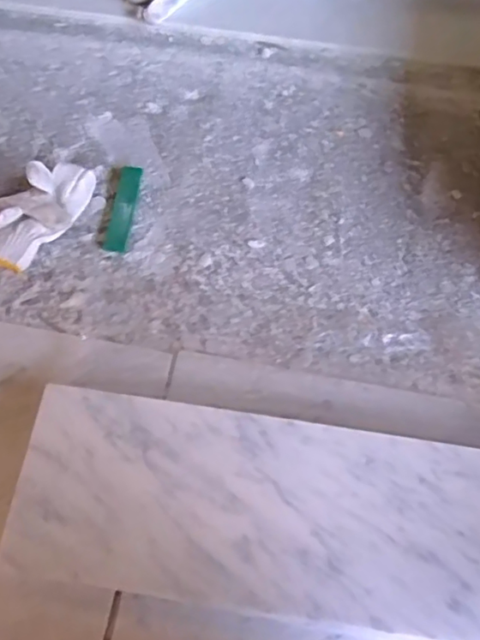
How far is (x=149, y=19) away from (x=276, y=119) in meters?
0.229

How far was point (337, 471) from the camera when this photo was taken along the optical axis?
1.576ft

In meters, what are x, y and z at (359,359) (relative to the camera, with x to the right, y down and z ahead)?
(0.125, 0.041, 0.588)

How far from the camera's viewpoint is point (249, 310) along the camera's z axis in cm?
60.6

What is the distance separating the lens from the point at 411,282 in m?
0.635

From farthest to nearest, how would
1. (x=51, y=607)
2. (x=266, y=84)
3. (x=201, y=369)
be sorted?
(x=266, y=84)
(x=201, y=369)
(x=51, y=607)

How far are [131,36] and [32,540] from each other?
660 mm

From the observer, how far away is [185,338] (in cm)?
58.2

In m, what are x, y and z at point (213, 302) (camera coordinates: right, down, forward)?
(-0.029, -0.019, 0.606)

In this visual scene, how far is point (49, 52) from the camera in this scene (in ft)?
2.444

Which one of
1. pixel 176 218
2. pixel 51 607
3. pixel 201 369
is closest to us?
pixel 51 607

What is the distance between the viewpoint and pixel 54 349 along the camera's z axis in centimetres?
55.5

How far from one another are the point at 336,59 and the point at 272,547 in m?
0.650

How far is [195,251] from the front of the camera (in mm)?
630

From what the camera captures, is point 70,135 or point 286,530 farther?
point 70,135

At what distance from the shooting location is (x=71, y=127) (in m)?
0.696

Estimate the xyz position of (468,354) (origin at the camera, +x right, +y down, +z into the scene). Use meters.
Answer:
(0.242, 0.036, 0.601)

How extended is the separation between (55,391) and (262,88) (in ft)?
1.597

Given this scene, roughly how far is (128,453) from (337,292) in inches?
11.40

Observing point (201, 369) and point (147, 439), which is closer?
point (147, 439)

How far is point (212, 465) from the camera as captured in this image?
47.1cm

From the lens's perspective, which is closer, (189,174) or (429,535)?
(429,535)

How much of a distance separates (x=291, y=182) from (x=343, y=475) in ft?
1.188
